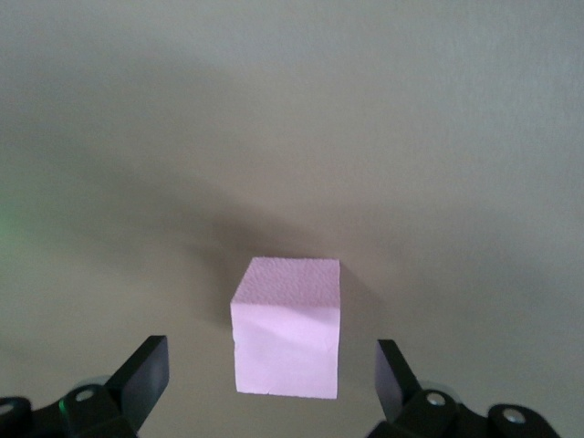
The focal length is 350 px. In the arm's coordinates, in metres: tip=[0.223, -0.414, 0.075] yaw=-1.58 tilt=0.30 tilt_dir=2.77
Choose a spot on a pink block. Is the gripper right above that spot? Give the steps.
Pink block: at (287, 338)
Going straight down, the gripper lands at: (279, 325)
Gap right in the image ≈ 0.004 m
Gap up in the image ≈ -0.009 m
Image right, in the arm's axes = (cos(yaw), sin(yaw)) = (cos(-1.58), sin(-1.58)) = (-0.009, -1.000)
Image up, in the arm's axes = (-sin(yaw), cos(yaw)) = (1.000, -0.009)
Move = gap right × image right + gap up × image up = 0.004 × (-0.009, -1.000) + (-0.009) × (1.000, -0.009) = (-0.009, -0.004) m
New position = tip + move = (0.223, -0.414) + (-0.009, -0.004) = (0.214, -0.418) m
Distance to move = √((-0.009)² + (-0.004)²) = 0.010 m
Lined up (within 0.02 m)? 0.010 < 0.02, so yes
